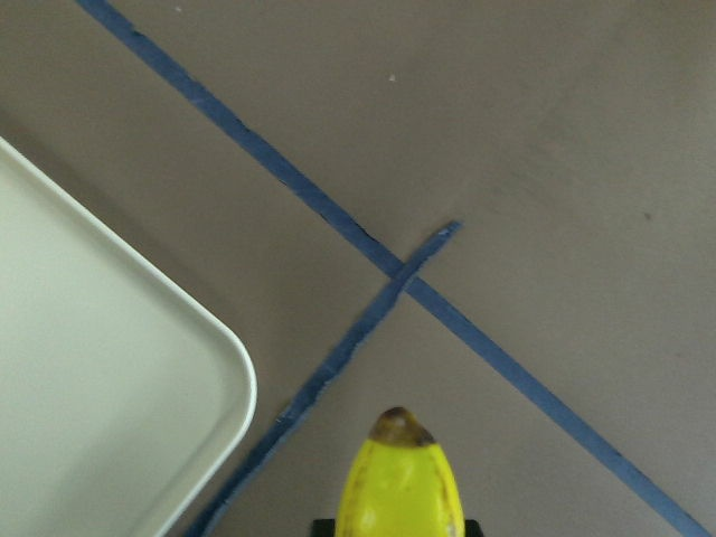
Please tell me the depth of pixel (427, 363) as seen from the camera. Measure in inches.
9.9

Depth reading at pixel (480, 264) in inches?
10.2

Say the depth of pixel (633, 74). Measure in inches.
11.0

Less than 20 inches between the lens and pixel (290, 467)?
yes

Estimate, in the real 3D scene, the distance from pixel (370, 517) to pixel (470, 226). Measure in inches.
6.4

How far does pixel (502, 432) lie from the point of view of this shot in inches?
10.0

I'm trying to tell which is farther from the camera, pixel (370, 517) or pixel (470, 226).
pixel (470, 226)

